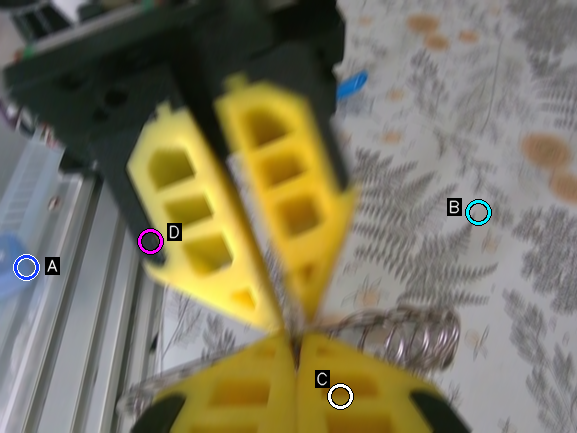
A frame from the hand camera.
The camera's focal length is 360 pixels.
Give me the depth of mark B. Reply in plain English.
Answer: Roughly 27.7 centimetres.
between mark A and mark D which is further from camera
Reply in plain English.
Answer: Mark A.
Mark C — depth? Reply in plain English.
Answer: Somewhere near 7.1 centimetres.
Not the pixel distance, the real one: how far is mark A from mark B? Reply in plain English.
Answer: About 34.0 centimetres.
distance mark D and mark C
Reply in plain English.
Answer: I get 5.7 centimetres.
